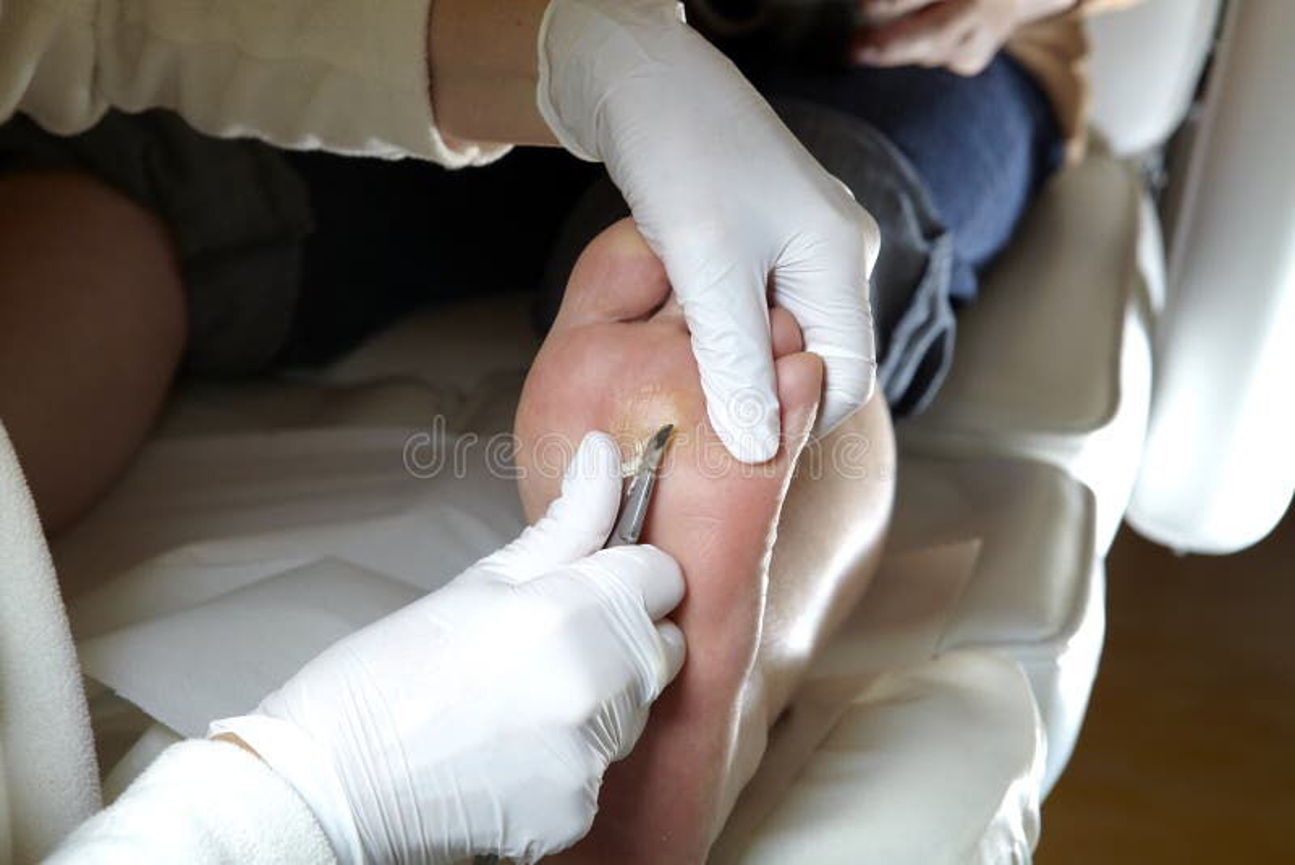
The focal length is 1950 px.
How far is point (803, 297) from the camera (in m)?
0.829
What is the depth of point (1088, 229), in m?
1.281
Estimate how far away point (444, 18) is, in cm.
89.2
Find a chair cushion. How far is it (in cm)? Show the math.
Pixel: (1059, 340)
Opposite edges: (1027, 454), (1114, 159)
Apparent size = sqrt((1114 - 1027)^2 + (454 - 159)^2) = 308 px
Real size ≈ 18.3 cm
Distance from the camera = focal length * real size / apparent size = 1950 * 18.3 / 308 = 115.9 cm
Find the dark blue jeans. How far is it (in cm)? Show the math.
Pixel: (951, 141)
Opposite edges: (776, 70), (1031, 196)
Apparent size = sqrt((1031 - 776)^2 + (196 - 70)^2) = 284 px
Real size ≈ 16.7 cm
Distance from the camera = focal length * real size / apparent size = 1950 * 16.7 / 284 = 114.7 cm
